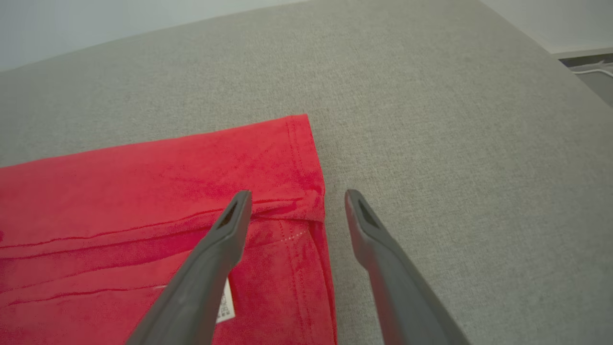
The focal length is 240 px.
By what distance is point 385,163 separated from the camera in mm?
174

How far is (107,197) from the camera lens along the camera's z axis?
0.535 ft

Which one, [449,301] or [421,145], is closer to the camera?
[449,301]

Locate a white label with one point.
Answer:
(225, 304)

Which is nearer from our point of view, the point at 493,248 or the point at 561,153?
the point at 493,248

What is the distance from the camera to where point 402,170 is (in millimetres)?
170

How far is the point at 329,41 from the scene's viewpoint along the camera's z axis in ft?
0.84

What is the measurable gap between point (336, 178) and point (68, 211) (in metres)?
0.19

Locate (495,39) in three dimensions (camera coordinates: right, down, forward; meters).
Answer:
(0.206, -0.143, 0.246)

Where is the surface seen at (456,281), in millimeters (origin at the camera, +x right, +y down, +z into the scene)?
(90, 67, 138)

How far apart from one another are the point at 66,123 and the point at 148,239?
0.586 feet

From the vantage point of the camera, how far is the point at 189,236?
0.15 m

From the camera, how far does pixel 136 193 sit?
16.3 cm

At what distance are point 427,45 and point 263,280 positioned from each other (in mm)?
270

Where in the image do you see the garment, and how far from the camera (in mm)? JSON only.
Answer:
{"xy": [144, 191], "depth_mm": 163}

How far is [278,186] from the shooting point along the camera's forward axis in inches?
6.00

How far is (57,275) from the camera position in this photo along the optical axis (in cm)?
14.6

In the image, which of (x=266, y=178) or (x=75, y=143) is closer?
(x=266, y=178)

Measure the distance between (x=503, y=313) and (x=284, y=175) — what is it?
15.3cm
